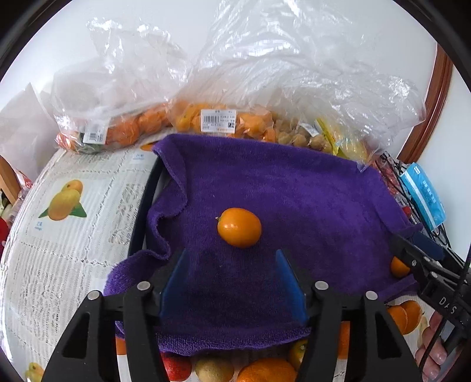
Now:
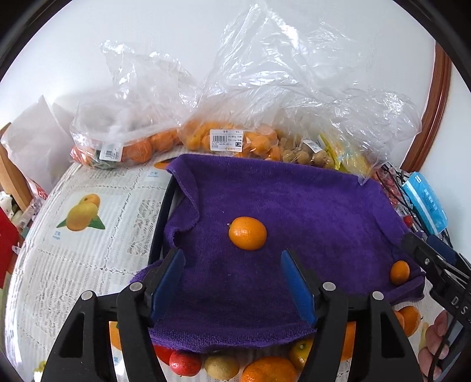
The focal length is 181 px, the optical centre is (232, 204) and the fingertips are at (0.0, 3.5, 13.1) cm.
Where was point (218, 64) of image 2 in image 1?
[211, 39]
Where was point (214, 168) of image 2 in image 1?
[204, 149]
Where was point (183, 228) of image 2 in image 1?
[169, 214]
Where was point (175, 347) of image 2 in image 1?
[161, 350]
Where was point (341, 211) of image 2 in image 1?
[340, 198]
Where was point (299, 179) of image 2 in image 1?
[296, 162]
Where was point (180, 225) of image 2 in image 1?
[165, 210]
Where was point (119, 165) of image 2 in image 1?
[104, 148]
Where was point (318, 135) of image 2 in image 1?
[315, 120]
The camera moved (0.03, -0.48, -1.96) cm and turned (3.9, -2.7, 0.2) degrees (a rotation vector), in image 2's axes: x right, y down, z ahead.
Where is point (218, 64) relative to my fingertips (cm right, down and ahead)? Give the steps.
In image 1: (211, 39)
Lens distortion: too large to triangulate
Depth by eye ≈ 16.7 cm
Right of the camera ≈ -1.7 cm
Down from the camera ≈ -16.5 cm
Offset = (right, down, depth) − fingertips = (-1.7, -16.5, 16.7) − (0.0, 3.5, 13.1) = (-1.7, -20.0, 3.6) cm
Would closing now pinch that exact spot? no
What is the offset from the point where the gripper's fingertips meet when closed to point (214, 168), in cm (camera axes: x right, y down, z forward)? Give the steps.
In image 1: (204, 149)
Lens distortion: small
Corrected for the turn = (204, 149) rotated by (-3.9, 2.7, -0.2) degrees = (213, 163)
Shift in y = 163 − 168 = -5 px, too small to triangulate
Depth by eye ≈ 23.1 cm
Right of the camera = (x − centre x) × depth ÷ focal length = (214 − 232) × 23.1 ÷ 181 = -2.3 cm
Down from the camera = (y − centre y) × depth ÷ focal length = (168 − 204) × 23.1 ÷ 181 = -4.6 cm
Offset = (right, down, depth) − fingertips = (-2.3, -4.6, 23.1) − (0.0, 3.5, 13.1) = (-2.3, -8.1, 10.0) cm
Would closing now pinch that exact spot? no
